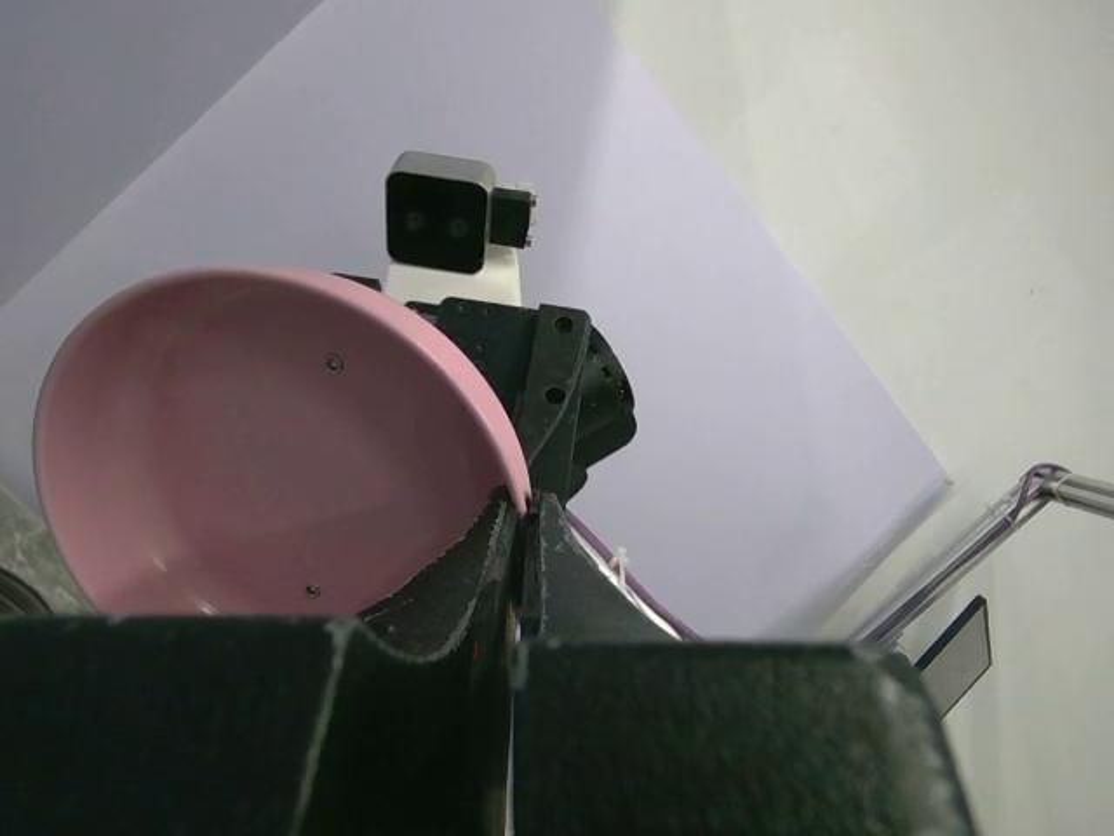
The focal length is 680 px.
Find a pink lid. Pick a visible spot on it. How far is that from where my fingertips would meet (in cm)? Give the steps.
Where the fingertips would meet: at (527, 503), depth ~ 14.9 cm
Pink lid: at (265, 439), depth ~ 15.9 cm
Forward = object depth - fingertip depth = 15.9 - 14.9 = 1.0 cm
Right of the fingertips ~ -6.2 cm
Down from the fingertips ~ -1.4 cm
Straight-line distance = sqrt(forward**2 + right**2 + down**2) = sqrt(1.0**2 + (-6.2)**2 + (-1.4)**2) = 6.4 cm
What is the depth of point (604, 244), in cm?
83.3
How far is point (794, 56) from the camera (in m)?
0.85
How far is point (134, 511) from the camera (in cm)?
16.2
